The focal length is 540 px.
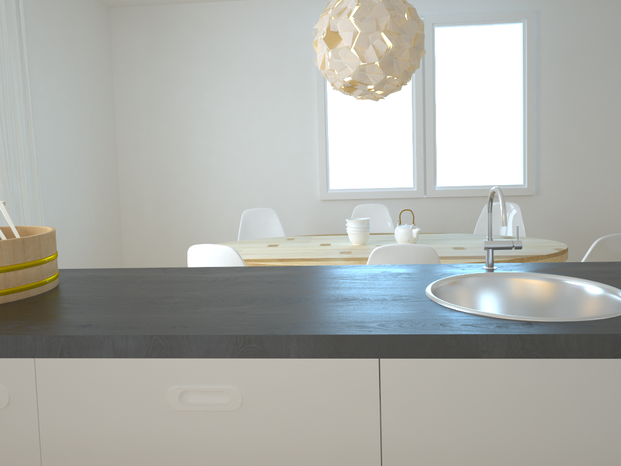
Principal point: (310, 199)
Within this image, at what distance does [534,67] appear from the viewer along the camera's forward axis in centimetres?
465

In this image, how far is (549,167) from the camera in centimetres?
470

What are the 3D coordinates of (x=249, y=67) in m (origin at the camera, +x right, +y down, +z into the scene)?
(-0.55, -1.19, 4.85)

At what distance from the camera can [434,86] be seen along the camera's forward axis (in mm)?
4706

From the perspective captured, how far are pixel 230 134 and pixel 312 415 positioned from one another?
13.7 ft

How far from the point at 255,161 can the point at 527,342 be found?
13.7ft

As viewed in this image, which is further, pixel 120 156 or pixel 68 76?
pixel 120 156

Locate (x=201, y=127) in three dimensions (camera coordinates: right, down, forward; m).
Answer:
(-1.00, -0.66, 4.93)

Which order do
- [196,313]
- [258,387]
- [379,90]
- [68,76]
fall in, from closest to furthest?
[258,387], [196,313], [379,90], [68,76]

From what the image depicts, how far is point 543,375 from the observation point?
2.85ft

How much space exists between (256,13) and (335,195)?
178cm

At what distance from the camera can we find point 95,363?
930 millimetres

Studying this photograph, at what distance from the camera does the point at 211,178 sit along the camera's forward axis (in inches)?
195

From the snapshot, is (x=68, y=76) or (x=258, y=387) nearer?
(x=258, y=387)

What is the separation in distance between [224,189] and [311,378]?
13.6 feet

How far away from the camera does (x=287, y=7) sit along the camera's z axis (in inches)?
189

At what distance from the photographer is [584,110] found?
4.65 m

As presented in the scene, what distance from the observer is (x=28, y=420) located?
3.11ft

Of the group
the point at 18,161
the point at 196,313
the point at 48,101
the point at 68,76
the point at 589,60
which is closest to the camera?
the point at 196,313

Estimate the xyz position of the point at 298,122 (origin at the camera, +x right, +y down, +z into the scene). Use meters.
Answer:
(-0.11, -0.69, 4.85)

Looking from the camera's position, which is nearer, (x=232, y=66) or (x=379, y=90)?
(x=379, y=90)

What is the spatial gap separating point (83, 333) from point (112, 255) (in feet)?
13.7

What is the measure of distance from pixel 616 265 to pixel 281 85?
12.5 ft
